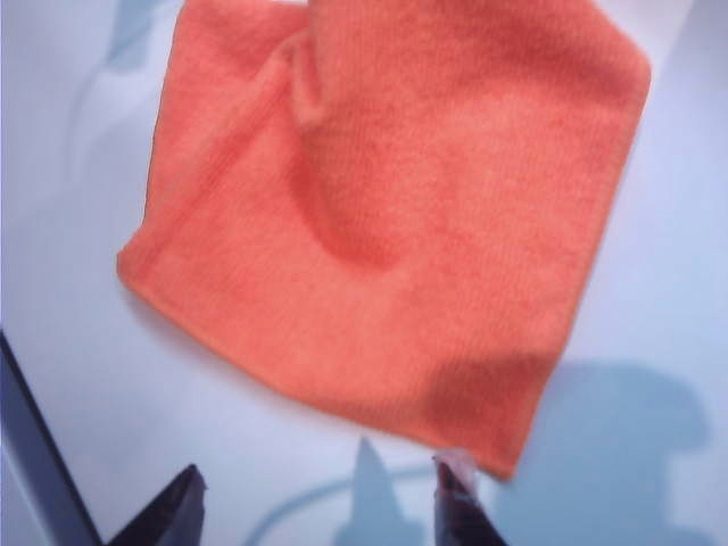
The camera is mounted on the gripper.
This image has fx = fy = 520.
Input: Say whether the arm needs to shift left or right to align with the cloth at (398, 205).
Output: right
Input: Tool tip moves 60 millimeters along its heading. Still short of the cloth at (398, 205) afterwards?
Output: yes
